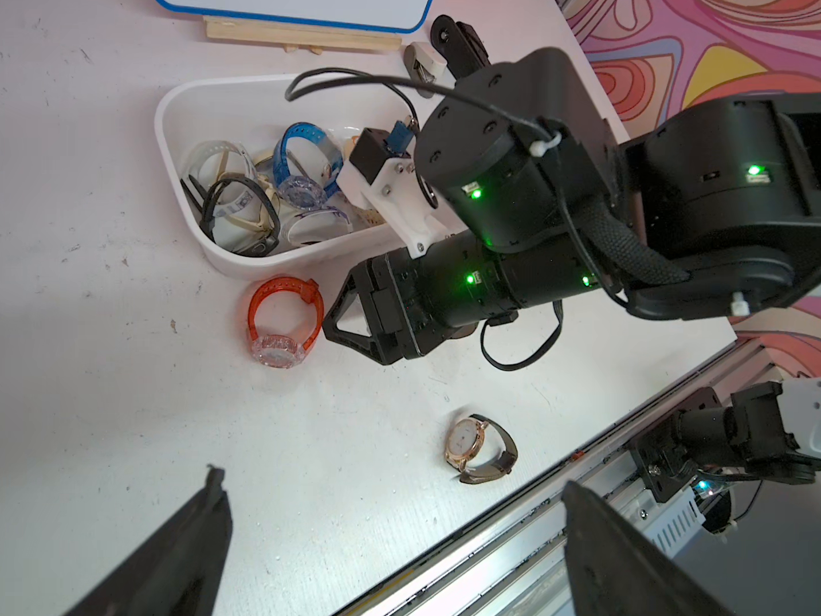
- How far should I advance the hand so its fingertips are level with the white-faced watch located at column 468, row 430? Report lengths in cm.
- 19.9 cm along the approach axis.
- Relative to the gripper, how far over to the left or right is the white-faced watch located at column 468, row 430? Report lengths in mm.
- Estimate: 70 mm right.
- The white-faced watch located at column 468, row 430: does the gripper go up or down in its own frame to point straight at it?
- Go down.
